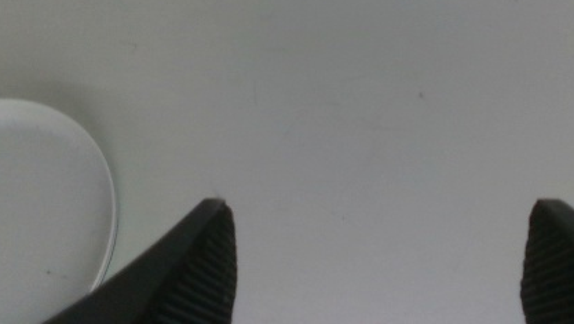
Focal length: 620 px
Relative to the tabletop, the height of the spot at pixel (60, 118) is 1.5 cm.
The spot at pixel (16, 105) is 1.9 cm above the tabletop.
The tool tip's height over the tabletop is 28.3 cm.
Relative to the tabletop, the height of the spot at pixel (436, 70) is 0.0 cm.
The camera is 40.3 cm above the tabletop.
